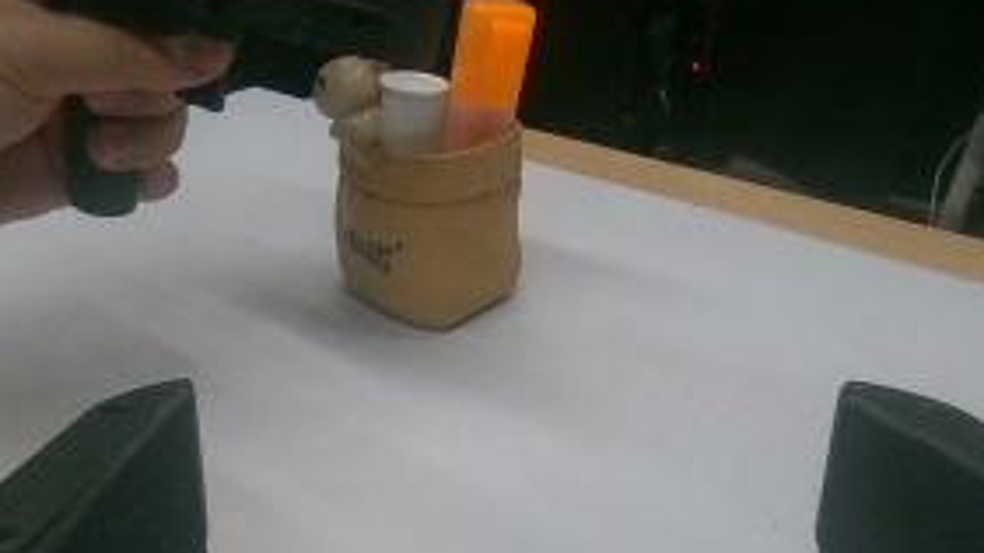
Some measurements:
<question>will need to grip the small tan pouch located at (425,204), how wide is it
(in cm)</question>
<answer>7.6</answer>
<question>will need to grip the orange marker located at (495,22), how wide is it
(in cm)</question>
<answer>2.6</answer>
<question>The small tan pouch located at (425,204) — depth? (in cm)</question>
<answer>29.1</answer>
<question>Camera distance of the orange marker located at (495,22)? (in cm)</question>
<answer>27.0</answer>
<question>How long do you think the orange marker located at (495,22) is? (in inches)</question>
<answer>2.1</answer>
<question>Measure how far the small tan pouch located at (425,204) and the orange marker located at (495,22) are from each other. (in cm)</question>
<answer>6.9</answer>
